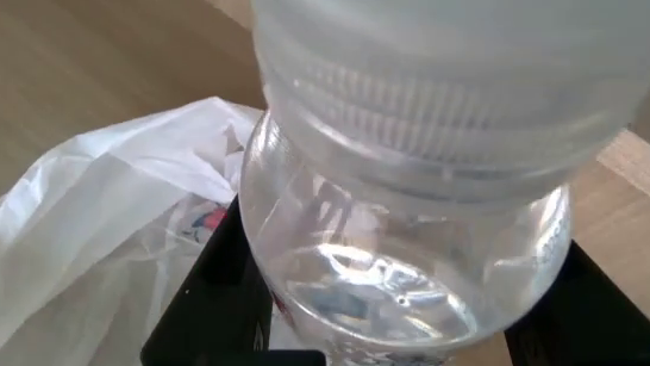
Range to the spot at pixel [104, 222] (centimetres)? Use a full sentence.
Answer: The depth of the spot at pixel [104, 222] is 33.9 cm.
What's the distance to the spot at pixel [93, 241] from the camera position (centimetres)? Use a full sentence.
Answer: The z-distance from the camera to the spot at pixel [93, 241] is 34.0 cm.
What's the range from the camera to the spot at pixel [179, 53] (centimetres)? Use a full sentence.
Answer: The picture puts the spot at pixel [179, 53] at a depth of 51.6 cm.
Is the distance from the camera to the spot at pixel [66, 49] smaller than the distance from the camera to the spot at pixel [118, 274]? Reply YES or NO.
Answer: NO
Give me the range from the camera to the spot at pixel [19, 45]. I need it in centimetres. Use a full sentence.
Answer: The depth of the spot at pixel [19, 45] is 45.6 cm.
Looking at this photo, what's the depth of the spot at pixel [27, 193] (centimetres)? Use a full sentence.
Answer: The spot at pixel [27, 193] sits 29.7 cm from the camera.
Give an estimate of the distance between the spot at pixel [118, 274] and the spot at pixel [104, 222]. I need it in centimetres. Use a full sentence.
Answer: The spot at pixel [104, 222] lies at a distance from the spot at pixel [118, 274] of about 4.8 cm.
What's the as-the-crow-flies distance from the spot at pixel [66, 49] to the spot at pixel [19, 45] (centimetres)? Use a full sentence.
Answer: The spot at pixel [66, 49] and the spot at pixel [19, 45] are 4.6 cm apart.
